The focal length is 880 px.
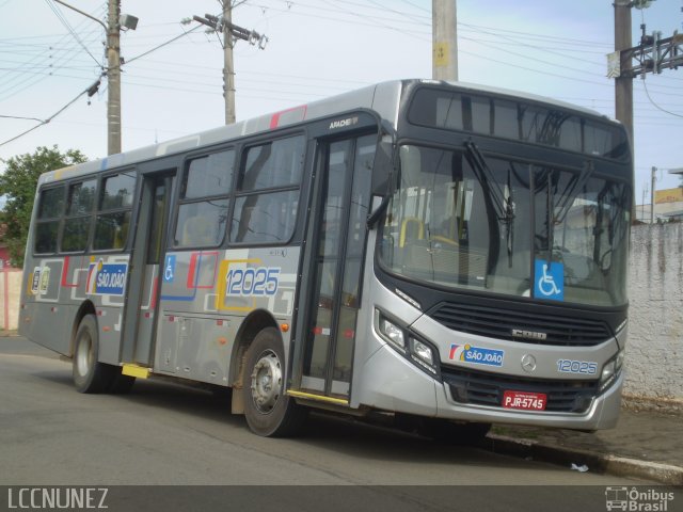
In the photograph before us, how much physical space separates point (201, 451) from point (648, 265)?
6564mm

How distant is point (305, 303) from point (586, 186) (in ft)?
9.71

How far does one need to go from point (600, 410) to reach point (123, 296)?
7100 mm

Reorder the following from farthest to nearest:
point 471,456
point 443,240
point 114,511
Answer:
point 471,456 → point 443,240 → point 114,511

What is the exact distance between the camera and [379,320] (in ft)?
25.3

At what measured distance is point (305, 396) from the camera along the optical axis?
8.42 m

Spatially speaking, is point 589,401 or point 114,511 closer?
point 114,511

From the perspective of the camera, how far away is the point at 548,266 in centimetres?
801

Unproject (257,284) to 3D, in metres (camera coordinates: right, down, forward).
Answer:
(-0.91, 0.31, 9.58)

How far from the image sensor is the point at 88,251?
1395 centimetres

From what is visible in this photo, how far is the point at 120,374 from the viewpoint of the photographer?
13469mm

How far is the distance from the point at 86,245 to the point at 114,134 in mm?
7554

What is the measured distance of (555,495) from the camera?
275 inches

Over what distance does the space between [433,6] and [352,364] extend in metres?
6.45

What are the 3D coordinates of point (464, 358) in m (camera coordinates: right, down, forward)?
(1.06, 0.89, 7.58)

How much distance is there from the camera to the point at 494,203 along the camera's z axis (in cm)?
795

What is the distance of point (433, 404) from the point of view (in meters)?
7.50

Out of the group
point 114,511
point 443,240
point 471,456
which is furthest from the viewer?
point 471,456

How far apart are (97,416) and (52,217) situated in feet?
19.5

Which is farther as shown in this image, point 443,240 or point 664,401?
point 664,401

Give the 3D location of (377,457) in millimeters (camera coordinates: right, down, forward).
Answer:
(344, 1934, 8438)

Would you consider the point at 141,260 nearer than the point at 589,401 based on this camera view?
No

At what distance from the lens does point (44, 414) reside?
10.6 metres
